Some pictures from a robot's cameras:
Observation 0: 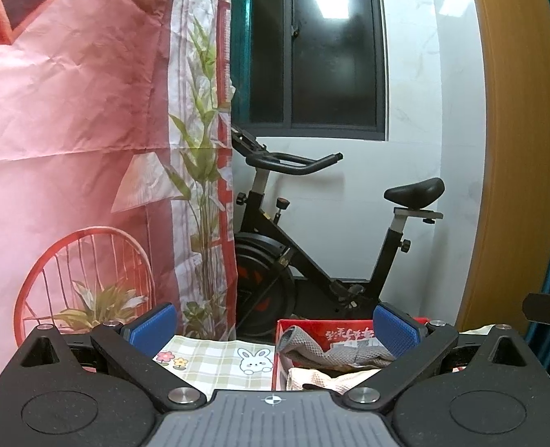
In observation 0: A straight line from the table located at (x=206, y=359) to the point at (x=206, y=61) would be 0.87 meters long.
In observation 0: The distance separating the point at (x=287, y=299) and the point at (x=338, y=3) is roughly 1.59 meters.
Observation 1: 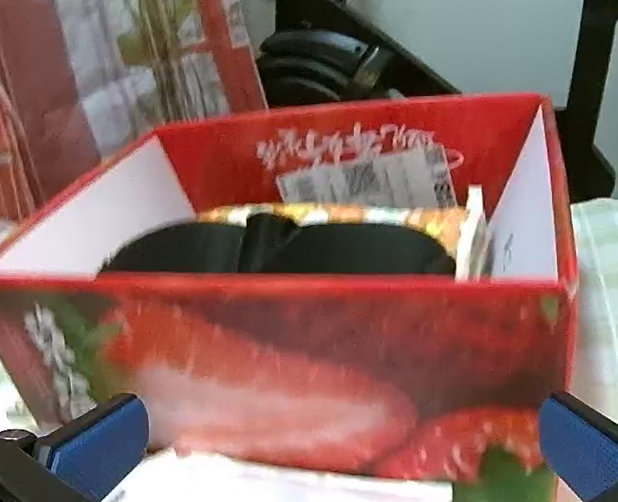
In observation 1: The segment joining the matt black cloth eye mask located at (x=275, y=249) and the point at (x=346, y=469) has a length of 0.13 meters.
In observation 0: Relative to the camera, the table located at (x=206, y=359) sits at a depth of 0.62 meters.
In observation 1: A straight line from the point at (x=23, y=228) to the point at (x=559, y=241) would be 0.31 meters long.
